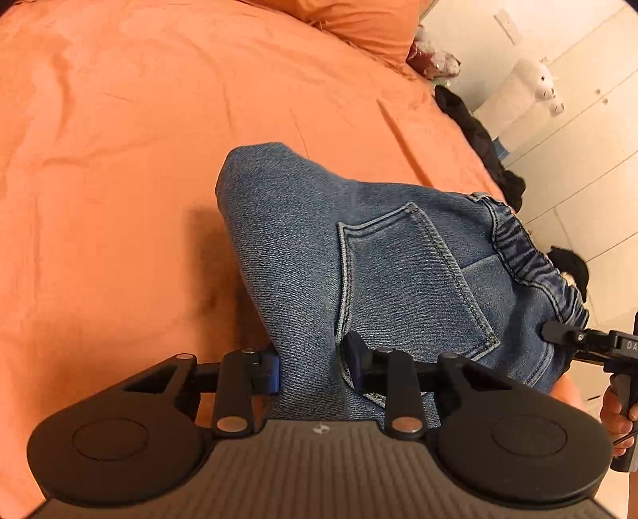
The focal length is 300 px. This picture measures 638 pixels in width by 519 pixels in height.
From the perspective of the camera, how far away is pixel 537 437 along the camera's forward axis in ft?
0.15

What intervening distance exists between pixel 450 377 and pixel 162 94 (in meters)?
0.35

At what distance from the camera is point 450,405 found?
0.246 feet

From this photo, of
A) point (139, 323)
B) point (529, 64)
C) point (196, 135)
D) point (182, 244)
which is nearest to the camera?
point (139, 323)

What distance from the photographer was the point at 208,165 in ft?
0.78

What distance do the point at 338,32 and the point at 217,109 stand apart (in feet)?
1.90

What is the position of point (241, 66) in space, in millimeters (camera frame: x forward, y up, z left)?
(336, 280, 119)

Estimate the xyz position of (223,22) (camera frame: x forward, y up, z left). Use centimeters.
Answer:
(37.5, 43.7, 18.6)

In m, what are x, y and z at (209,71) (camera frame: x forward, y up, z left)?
(0.297, 0.247, 0.150)

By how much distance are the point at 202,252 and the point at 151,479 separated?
0.583 ft

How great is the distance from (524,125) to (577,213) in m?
0.66

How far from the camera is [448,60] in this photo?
753 mm

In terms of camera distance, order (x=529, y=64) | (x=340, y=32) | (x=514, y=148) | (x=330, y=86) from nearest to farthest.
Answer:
(x=330, y=86)
(x=340, y=32)
(x=529, y=64)
(x=514, y=148)

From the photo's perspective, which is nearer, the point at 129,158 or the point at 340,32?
the point at 129,158

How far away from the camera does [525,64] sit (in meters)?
1.03

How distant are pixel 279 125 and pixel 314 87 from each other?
0.15 metres

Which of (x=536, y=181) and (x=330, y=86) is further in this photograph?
(x=536, y=181)

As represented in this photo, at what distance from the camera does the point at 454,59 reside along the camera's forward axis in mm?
769

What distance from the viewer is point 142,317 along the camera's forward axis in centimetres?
15.7

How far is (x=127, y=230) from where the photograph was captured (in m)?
0.18

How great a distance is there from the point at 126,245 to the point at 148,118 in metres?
0.14

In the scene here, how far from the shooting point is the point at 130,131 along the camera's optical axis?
0.677 feet

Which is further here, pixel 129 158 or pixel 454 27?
pixel 454 27
